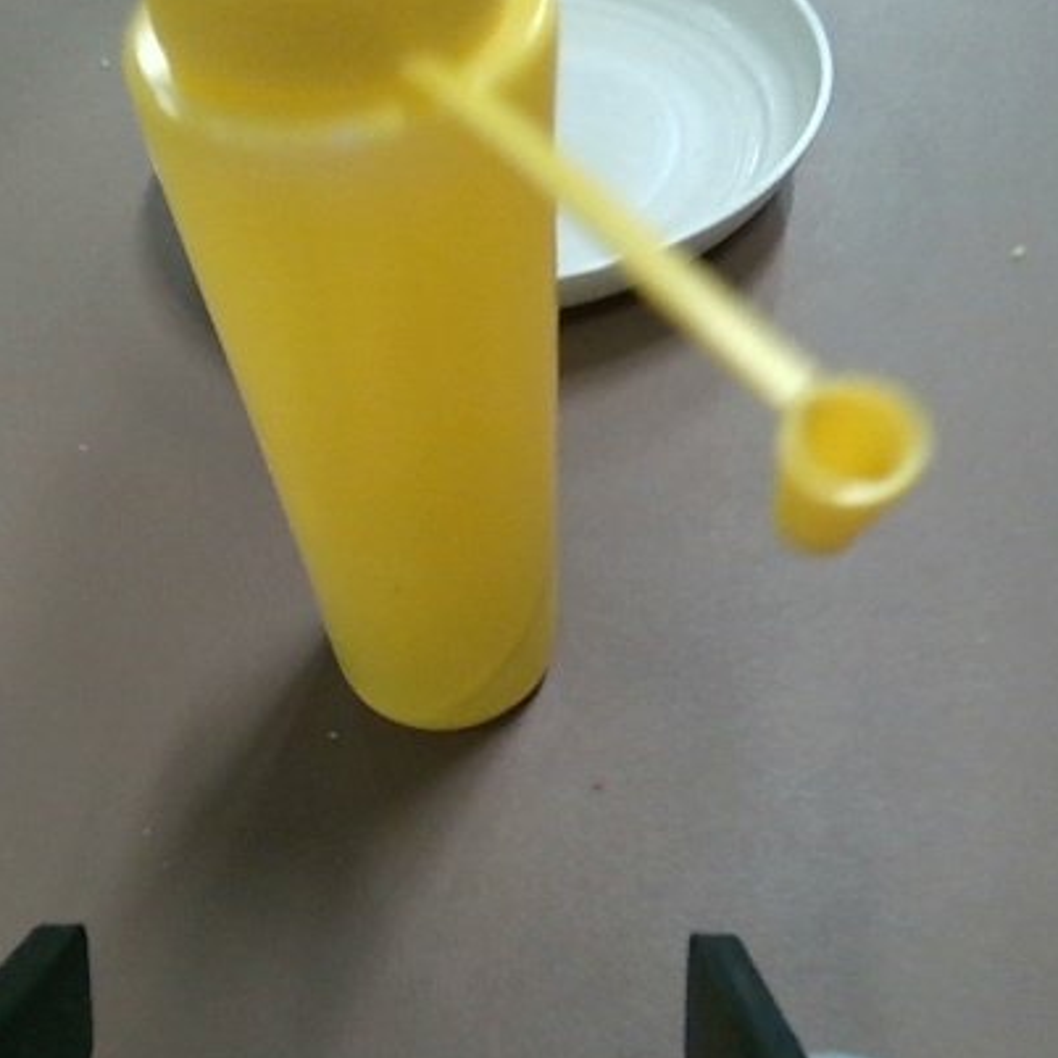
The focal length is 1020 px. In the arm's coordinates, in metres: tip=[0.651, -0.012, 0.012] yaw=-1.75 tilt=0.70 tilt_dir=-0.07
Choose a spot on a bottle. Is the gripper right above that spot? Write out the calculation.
Bottle: pixel (372, 256)
Spot straight below the gripper: (411, 975)
Error right in the picture ~ 0.011 m, after correcting for the viewing angle (in raw pixels, the point is left of the landing spot)
Error up in the picture ~ 0.047 m
Picture right, in the arm's axes = (cos(yaw), sin(yaw)) = (cos(-1.75), sin(-1.75)) = (-0.178, -0.984)
Picture up, in the arm's axes = (-sin(yaw), cos(yaw)) = (0.984, -0.178)
Move = error right * picture right + error up * picture up = 0.011 * (-0.178, -0.984) + 0.047 * (0.984, -0.178) = (0.044, -0.019) m
Goal = tip + move = (0.651, -0.012) + (0.044, -0.019) = (0.695, -0.031) m
Length of the move = sqrt(0.044**2 + (-0.019)**2) = 0.048 m
Lined up (within 0.02 m)? 0.048 >= 0.02, so no
